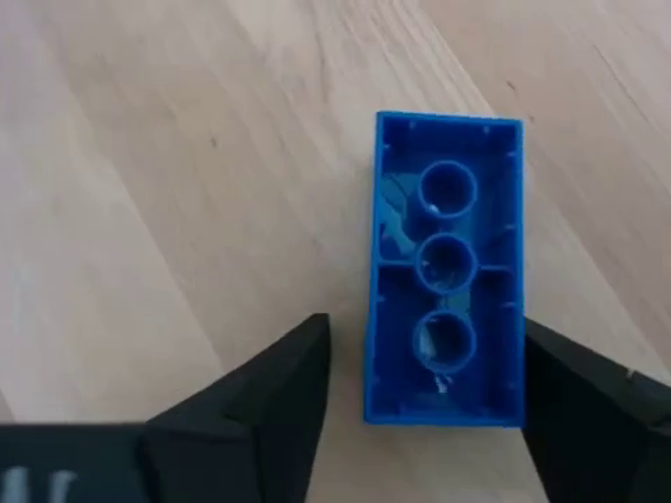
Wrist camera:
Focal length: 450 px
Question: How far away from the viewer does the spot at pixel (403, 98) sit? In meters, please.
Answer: 0.117 meters

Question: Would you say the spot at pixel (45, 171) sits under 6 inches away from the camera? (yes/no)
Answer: Yes

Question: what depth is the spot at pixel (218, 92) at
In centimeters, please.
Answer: 11.8 centimeters

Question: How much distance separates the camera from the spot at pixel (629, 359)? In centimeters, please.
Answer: 10.5 centimeters

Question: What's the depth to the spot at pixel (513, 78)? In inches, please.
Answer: 4.6 inches

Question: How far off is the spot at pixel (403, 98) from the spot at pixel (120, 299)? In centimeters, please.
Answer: 8.5 centimeters

